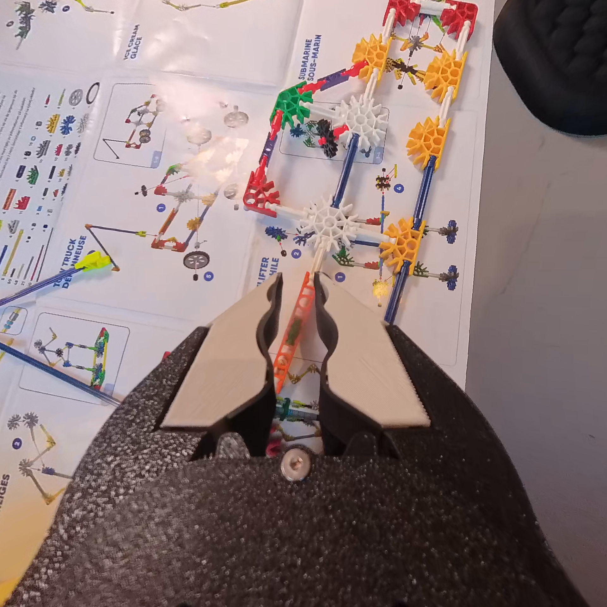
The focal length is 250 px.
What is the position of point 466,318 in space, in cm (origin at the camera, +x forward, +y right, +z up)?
(15.7, 10.1, -0.9)

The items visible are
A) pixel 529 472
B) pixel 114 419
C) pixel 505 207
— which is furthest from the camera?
pixel 505 207

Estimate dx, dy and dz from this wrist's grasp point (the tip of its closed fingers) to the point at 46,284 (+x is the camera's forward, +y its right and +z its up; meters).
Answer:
(0.024, -0.178, -0.001)

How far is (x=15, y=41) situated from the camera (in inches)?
8.65

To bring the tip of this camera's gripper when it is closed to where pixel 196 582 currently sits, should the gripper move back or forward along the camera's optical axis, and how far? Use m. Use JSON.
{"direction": "back", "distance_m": 0.114}

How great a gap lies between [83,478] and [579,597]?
0.09 metres

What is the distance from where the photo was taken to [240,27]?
20.4cm

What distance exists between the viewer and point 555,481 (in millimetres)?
139

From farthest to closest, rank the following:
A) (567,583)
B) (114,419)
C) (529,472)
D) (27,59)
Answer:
(27,59) → (529,472) → (114,419) → (567,583)

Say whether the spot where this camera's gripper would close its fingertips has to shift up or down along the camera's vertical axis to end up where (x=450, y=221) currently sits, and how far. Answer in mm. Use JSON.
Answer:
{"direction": "up", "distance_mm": 40}

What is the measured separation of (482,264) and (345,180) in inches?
4.06

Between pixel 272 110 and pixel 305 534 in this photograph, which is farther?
pixel 272 110

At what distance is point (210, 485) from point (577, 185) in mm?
252

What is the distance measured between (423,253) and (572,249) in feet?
0.29

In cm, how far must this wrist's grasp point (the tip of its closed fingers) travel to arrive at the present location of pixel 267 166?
8.4

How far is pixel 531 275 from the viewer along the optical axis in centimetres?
15.8

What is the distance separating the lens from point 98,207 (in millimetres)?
188

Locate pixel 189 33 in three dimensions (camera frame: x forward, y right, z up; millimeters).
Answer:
(207, -93, 219)

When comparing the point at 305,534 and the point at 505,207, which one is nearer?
the point at 305,534

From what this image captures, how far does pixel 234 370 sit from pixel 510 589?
0.227 ft

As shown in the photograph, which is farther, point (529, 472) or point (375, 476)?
point (529, 472)

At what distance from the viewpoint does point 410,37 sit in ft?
0.63

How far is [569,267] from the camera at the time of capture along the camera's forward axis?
15.7cm

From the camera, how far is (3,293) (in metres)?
0.18

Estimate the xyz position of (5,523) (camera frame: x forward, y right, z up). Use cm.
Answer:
(15.6, -18.2, -13.5)

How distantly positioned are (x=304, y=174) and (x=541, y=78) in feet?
0.53

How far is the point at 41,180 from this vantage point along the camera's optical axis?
0.645 ft
